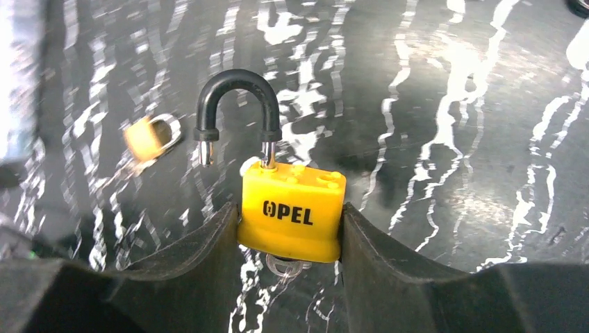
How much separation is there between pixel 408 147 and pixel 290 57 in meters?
0.107

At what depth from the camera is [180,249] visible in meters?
0.087

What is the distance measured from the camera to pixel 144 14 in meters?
0.261

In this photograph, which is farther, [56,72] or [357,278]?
[56,72]

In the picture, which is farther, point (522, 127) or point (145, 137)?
point (145, 137)

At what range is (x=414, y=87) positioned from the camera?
0.198m

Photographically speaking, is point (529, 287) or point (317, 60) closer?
point (529, 287)

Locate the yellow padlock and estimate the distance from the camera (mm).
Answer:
(292, 225), 125 mm

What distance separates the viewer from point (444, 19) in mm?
182

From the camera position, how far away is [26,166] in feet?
1.262

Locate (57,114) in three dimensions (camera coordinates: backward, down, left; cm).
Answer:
(-33.7, -6.3, 26.8)

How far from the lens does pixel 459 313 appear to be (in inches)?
1.69

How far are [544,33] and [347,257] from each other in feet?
0.561

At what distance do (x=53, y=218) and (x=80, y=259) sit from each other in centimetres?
6.6

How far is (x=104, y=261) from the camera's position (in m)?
0.374

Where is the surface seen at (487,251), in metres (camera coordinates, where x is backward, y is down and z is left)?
(-0.206, 0.057, -0.133)

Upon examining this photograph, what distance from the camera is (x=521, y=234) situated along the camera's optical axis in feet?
0.641

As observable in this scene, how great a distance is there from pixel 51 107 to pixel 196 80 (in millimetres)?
209
